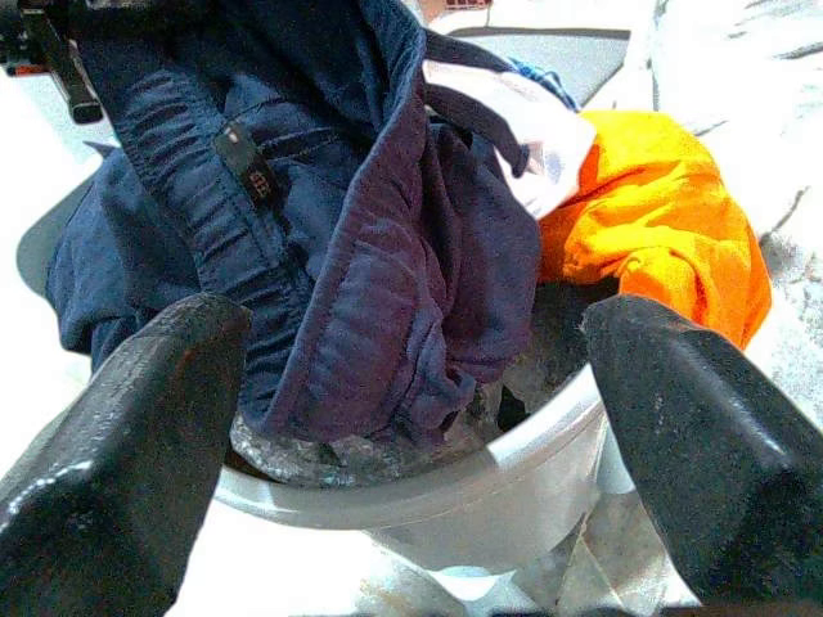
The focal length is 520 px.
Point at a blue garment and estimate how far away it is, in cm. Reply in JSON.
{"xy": [383, 264], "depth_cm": 16.6}
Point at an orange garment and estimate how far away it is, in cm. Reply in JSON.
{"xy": [652, 219], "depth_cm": 24.4}
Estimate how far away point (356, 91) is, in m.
0.208
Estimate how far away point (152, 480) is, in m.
0.064
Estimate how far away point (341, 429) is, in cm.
16.8
